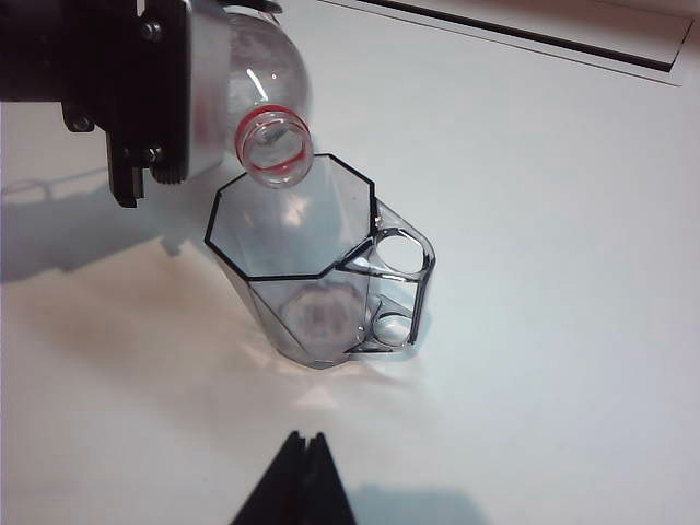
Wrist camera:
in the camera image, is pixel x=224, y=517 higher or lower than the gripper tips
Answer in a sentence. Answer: Pixel x=224, y=517 is lower in the camera image.
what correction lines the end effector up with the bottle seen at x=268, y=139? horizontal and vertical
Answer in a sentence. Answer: To aim the arm at the bottle seen at x=268, y=139, jog it 3.3 centimetres left and 1.3 centimetres up.
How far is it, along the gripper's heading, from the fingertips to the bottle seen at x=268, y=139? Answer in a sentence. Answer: The axial distance from the jaws to the bottle seen at x=268, y=139 is 15.1 centimetres.
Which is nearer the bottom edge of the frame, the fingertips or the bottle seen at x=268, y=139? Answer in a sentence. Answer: The fingertips are nearer the bottom of the frame than the bottle seen at x=268, y=139.
